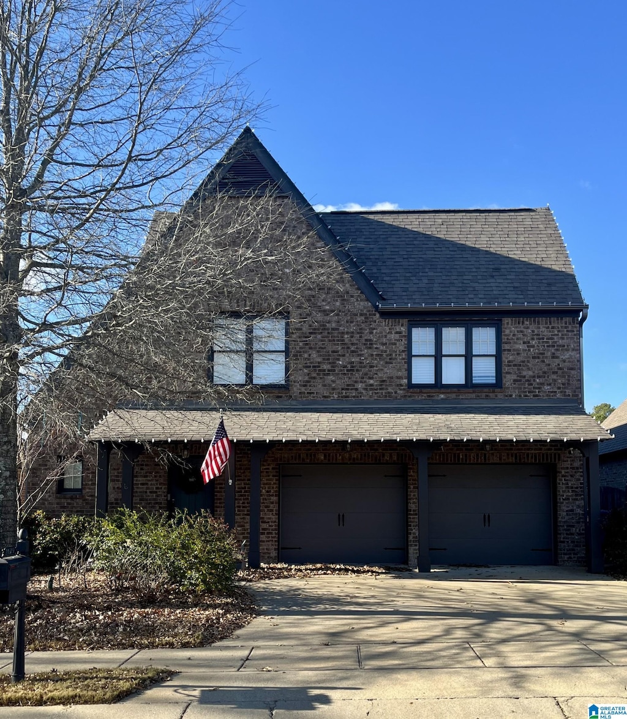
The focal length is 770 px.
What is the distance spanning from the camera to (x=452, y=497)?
17406 millimetres

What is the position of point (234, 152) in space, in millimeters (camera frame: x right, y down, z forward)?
(-1383, -3616, 13359)

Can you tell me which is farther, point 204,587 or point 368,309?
point 368,309

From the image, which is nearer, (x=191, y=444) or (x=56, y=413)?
(x=56, y=413)

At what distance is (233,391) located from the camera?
15.2m

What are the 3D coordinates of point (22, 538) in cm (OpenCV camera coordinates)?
(-302, 185, 795)

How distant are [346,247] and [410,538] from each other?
6.93 meters

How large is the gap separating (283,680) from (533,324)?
11.9 m

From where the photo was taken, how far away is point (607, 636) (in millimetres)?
9211

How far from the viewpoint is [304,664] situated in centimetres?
807

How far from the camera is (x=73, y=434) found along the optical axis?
12266 millimetres

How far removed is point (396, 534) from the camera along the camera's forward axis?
17297mm

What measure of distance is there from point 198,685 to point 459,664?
269cm

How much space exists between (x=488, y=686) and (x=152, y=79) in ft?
28.6

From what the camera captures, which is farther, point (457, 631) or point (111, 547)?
point (111, 547)

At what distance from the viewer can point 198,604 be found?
11.0m

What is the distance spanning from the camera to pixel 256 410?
17047 millimetres

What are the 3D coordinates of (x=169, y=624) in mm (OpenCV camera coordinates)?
(-1822, 3369, 9719)

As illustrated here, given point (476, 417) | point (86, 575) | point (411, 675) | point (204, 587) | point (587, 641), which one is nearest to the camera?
point (411, 675)

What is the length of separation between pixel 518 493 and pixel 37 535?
1050 cm

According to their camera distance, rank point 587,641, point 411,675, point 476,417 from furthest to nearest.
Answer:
point 476,417
point 587,641
point 411,675

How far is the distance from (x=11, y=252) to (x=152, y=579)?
526 cm

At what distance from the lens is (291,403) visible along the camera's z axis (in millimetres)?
17203
